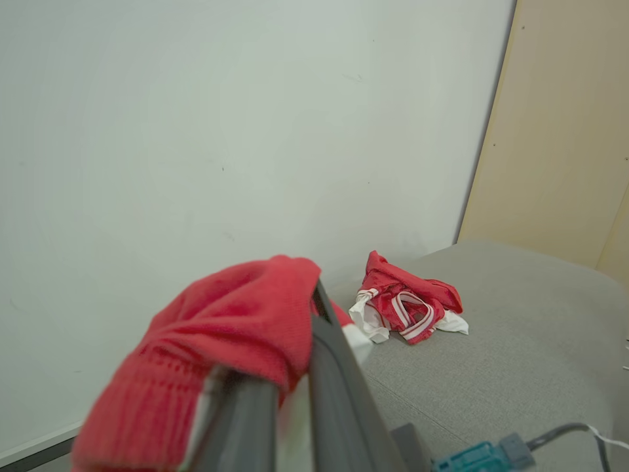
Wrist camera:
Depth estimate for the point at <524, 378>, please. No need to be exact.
The depth is 20 inches.
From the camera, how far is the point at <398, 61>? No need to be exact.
Close to 41 inches.
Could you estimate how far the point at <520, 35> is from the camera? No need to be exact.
Somewhere near 50 inches.
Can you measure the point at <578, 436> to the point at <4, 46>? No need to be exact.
My estimate is 39 inches.
